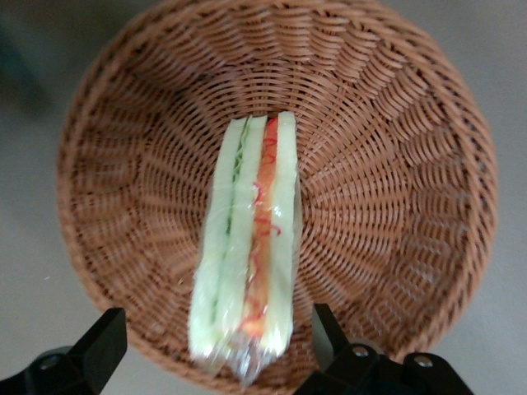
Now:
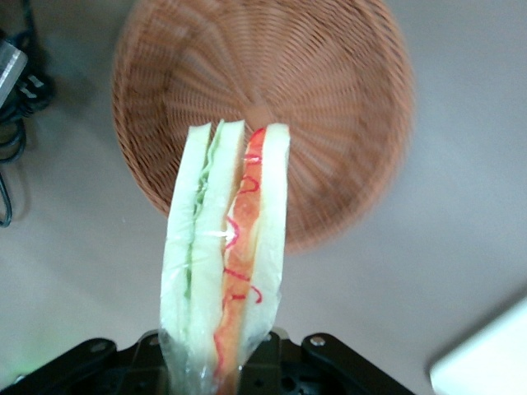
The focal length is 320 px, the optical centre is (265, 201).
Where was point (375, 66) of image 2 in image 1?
[439, 193]
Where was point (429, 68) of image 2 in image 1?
[497, 206]
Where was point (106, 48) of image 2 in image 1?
[81, 58]
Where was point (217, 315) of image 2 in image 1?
moved
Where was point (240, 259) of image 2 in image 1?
moved
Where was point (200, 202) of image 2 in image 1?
moved
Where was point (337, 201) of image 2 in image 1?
hidden
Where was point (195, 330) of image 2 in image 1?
moved
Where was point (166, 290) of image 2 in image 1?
moved
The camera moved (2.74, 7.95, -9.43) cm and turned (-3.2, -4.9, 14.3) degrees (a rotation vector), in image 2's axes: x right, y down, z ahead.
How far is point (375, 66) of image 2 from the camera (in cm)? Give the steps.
Match in image 1: (439, 193)
Lens distortion: small
With the camera's turn undone = (439, 193) rotated by (3.2, 4.9, -14.3) degrees = (467, 125)
Parallax in x = 467 − 375 = 92 px
Pixels from centre = 467 − 265 = 202 px
Depth = (focal length × move right − pixels from centre × move ahead) ÷ parallax = (320 × 2.74 − 202 × (-9.43)) ÷ 92 = (876.8 − (-1904.86)) ÷ 92 = 2781.66 ÷ 92 = 30.2 cm
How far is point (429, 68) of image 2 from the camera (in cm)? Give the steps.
Match in image 1: (497, 206)
Lens distortion: small
With the camera's turn undone = (497, 206) rotated by (3.2, 4.9, -14.3) degrees = (534, 123)
Parallax in x = 534 − 429 = 105 px
Pixels from centre = 534 − 265 = 269 px
Depth = (focal length × move right − pixels from centre × move ahead) ÷ parallax = (320 × 2.74 − 269 × (-9.43)) ÷ 105 = (876.8 − (-2536.67)) ÷ 105 = 3413.47 ÷ 105 = 32.5 cm
